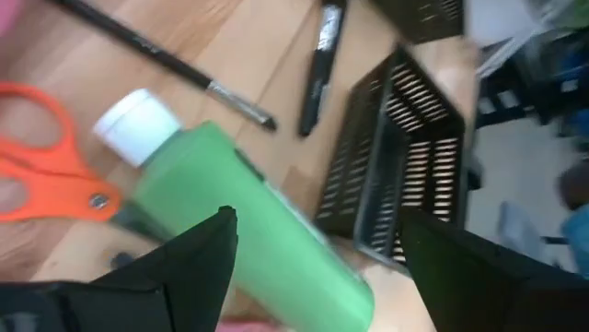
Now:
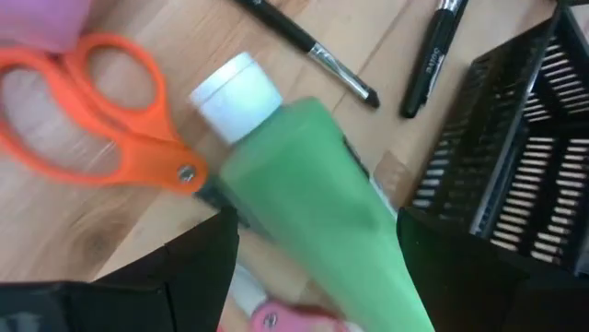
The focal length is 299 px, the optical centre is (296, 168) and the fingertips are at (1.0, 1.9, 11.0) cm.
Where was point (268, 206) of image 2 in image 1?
[177, 212]
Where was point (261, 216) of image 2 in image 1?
[172, 223]
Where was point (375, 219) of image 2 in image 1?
[276, 218]
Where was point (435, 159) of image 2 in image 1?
[334, 167]
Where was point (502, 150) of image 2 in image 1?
[373, 150]
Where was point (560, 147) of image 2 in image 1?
[433, 148]
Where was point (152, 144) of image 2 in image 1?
[60, 178]
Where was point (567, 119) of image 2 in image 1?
[432, 126]
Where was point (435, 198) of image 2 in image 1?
[336, 199]
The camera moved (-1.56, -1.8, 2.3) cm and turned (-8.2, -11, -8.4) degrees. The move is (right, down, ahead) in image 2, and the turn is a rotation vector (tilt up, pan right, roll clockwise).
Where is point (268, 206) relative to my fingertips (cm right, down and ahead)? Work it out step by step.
In image 1: (177, 212)
Lens distortion: small
Without the rotation = (177, 212) rotated by (8.2, 11, 8.4) degrees = (238, 155)
Disparity in y = 155 − 206 = -51 px
Pixels from centre = 155 − 168 = -13 px
Depth = (focal length × move down − pixels from centre × move ahead) / disparity = (299 × (-1.8) − (-13) × 2.3) / (-51) = (-538.2 − (-29.9)) / (-51) = -508.3 / (-51) = 10.0 cm
Right of the camera = (x − centre x) × depth / focal length = (268 − 296) × 10.0 / 299 = -0.9 cm
Down from the camera = (y − centre y) × depth / focal length = (206 − 168) × 10.0 / 299 = 1.3 cm
Offset = (right, down, depth) − fingertips = (-0.9, 1.3, 10.0) − (1.0, 1.9, 11.0) = (-1.9, -0.6, -1.0) cm
If I closed now, would that point be between the fingertips? yes
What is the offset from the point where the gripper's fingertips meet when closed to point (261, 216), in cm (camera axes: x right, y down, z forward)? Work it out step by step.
In image 1: (172, 223)
Lens distortion: small
Without the rotation = (172, 223) rotated by (8.2, 11, 8.4) degrees = (233, 164)
Disparity in y = 164 − 216 = -52 px
Pixels from centre = 164 − 168 = -4 px
Depth = (focal length × move down − pixels from centre × move ahead) / disparity = (299 × (-1.8) − (-4) × 2.3) / (-52) = (-538.2 − (-9.2)) / (-52) = -529 / (-52) = 10.2 cm
Right of the camera = (x − centre x) × depth / focal length = (261 − 296) × 10.2 / 299 = -1.2 cm
Down from the camera = (y − centre y) × depth / focal length = (216 − 168) × 10.2 / 299 = 1.6 cm
Offset = (right, down, depth) − fingertips = (-1.2, 1.6, 10.2) − (1.0, 1.9, 11.0) = (-2.2, -0.3, -0.8) cm
If I closed now, would that point be between the fingertips? maybe
